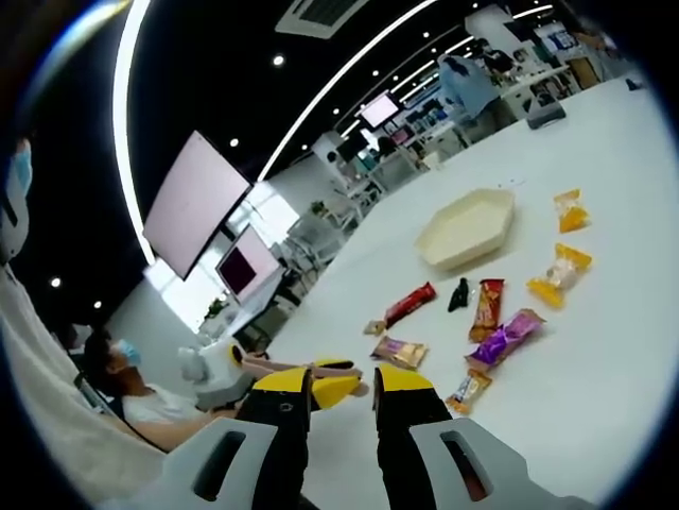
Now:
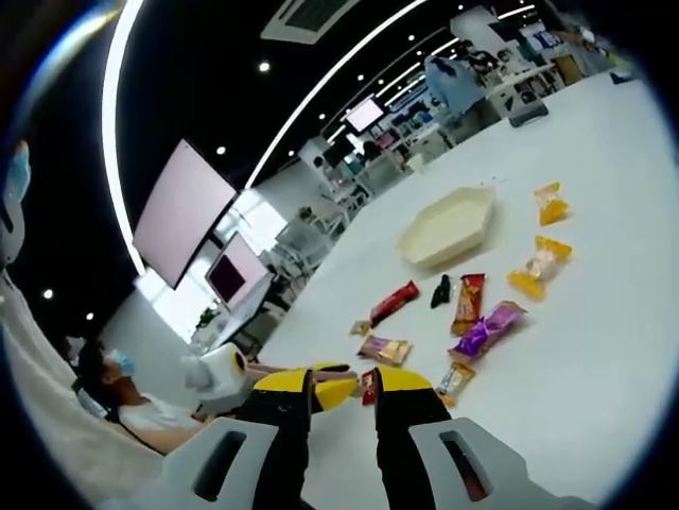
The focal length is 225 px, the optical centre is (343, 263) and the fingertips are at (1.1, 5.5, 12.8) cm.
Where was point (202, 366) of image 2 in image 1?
[197, 359]
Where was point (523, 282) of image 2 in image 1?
[543, 290]
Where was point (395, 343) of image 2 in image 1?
[411, 346]
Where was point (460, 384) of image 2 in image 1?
[477, 391]
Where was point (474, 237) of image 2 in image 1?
[494, 240]
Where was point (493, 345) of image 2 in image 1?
[511, 353]
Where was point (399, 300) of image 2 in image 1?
[415, 301]
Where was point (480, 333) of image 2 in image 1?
[499, 340]
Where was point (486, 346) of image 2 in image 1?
[504, 355]
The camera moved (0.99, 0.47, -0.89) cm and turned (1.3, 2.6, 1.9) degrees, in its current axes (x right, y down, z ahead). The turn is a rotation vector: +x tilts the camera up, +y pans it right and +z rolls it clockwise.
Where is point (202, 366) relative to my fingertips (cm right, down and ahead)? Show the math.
Same point in image 1: (197, 359)
Lens distortion: too large to triangulate
Estimated depth ≈ 18.8 cm
Right of the camera ≈ -15.2 cm
Down from the camera ≈ 11.0 cm
Offset = (right, down, depth) - fingertips = (-15.2, 11.0, 18.8) - (1.1, 5.5, 12.8) = (-16.3, 5.5, 6.0) cm
Would closing now pinch that exact spot? no
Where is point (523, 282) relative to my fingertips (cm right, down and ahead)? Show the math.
Same point in image 1: (543, 290)
Lens distortion: too large to triangulate
Estimated depth ≈ 17.8 cm
Right of the camera ≈ 18.7 cm
Down from the camera ≈ 1.9 cm
Offset = (right, down, depth) - fingertips = (18.7, 1.9, 17.8) - (1.1, 5.5, 12.8) = (17.6, -3.6, 5.0) cm
Would closing now pinch that exact spot? no
